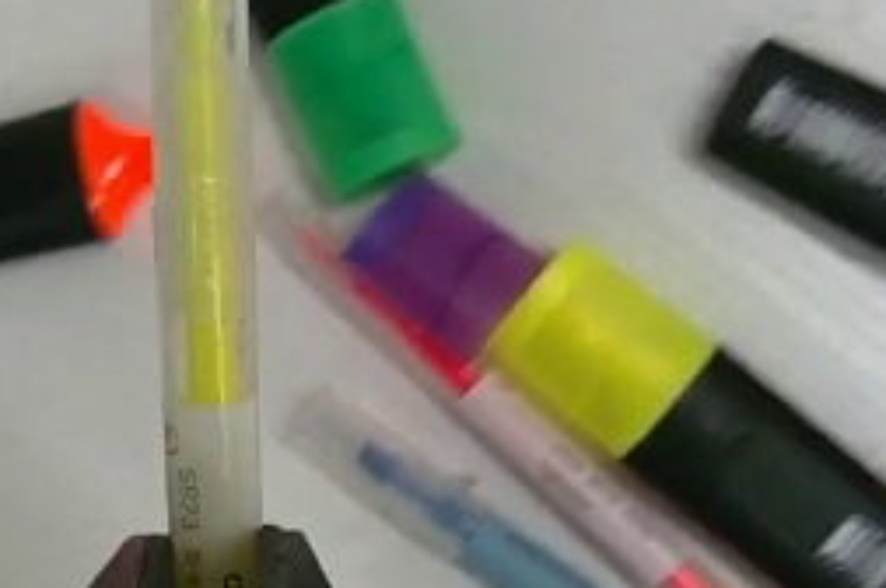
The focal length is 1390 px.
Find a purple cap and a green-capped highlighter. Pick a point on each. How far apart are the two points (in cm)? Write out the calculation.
Purple cap: at (439, 260), depth ≈ 24.6 cm
Green-capped highlighter: at (376, 120), depth ≈ 24.8 cm
Offset in the image plane ≈ 2.8 cm
Depth offset = 24.8 - 24.6 = 0.2 cm
Distance = sqrt(offset in the image plane^2 + depth offset^2) = sqrt(2.8^2 + 0.2^2) = 2.8 cm
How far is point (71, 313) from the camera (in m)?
0.27
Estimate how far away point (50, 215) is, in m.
0.26
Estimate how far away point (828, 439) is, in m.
0.24
